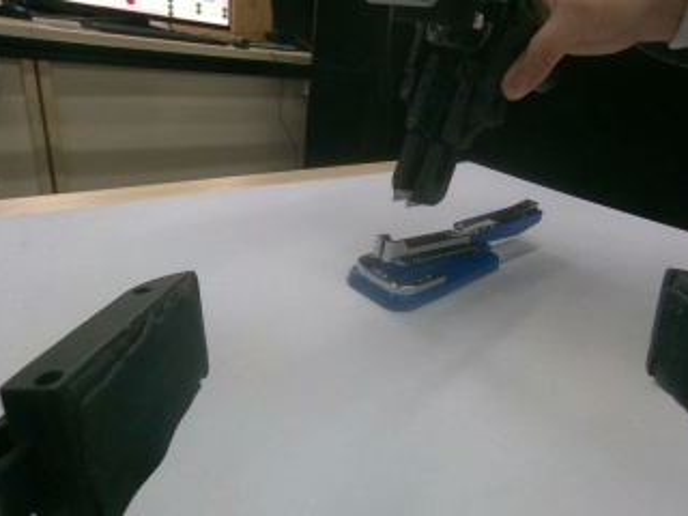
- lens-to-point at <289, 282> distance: 32.2 cm
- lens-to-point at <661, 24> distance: 25.1 cm
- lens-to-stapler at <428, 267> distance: 32.9 cm
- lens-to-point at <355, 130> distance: 146.3 cm
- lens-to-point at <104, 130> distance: 139.1 cm
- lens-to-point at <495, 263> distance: 37.5 cm
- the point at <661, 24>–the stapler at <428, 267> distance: 20.1 cm
